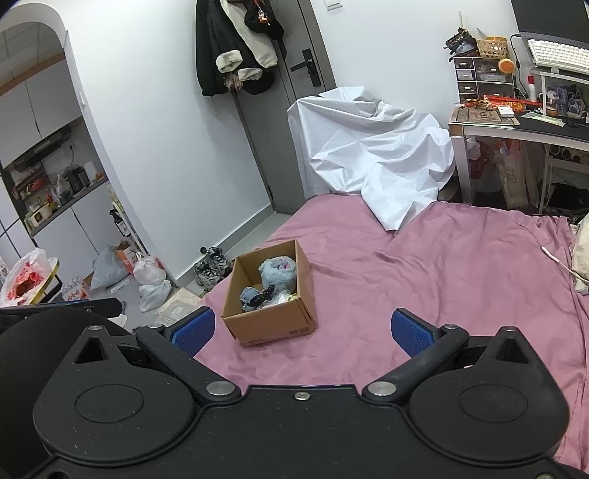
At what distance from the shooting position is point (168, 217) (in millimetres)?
1459

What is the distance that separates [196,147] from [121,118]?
51.1cm

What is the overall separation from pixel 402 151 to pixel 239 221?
1273 mm

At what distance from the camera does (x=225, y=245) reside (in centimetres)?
177.2

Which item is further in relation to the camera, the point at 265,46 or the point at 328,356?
the point at 265,46

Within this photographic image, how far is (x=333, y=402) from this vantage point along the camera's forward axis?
5.2 cm

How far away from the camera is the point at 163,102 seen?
49.73 inches

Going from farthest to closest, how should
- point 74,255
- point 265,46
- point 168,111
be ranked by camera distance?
1. point 74,255
2. point 168,111
3. point 265,46

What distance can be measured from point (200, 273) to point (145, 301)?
1.333ft

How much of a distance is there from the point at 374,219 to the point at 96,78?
1.494 meters

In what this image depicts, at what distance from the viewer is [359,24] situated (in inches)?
35.46

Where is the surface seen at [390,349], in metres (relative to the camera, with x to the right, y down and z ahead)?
(0.144, 0.174, 0.410)

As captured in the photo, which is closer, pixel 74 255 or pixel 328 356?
pixel 328 356

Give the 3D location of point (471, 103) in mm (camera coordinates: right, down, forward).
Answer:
(571, -472, 712)

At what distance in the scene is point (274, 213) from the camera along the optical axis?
2.053 m

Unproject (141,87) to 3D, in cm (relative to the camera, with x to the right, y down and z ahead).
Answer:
(-88.0, -84.9, 113.0)

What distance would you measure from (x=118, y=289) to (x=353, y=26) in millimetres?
2285

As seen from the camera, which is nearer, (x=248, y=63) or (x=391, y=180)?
(x=391, y=180)

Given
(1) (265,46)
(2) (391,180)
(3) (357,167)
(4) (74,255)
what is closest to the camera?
(2) (391,180)

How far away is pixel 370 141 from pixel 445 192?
349 millimetres

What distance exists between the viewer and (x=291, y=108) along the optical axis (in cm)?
97.6

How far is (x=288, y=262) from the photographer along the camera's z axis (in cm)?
60.3

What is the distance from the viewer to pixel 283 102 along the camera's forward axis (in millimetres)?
1429
